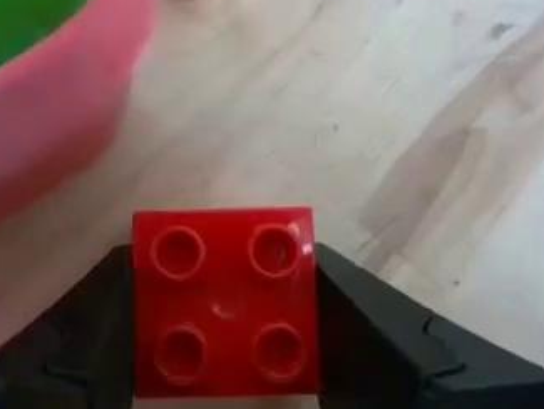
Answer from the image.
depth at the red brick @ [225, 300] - 0.09 m
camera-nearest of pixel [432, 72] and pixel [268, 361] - Pixel [268, 361]
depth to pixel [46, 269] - 0.11 m
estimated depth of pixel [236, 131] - 0.11 m
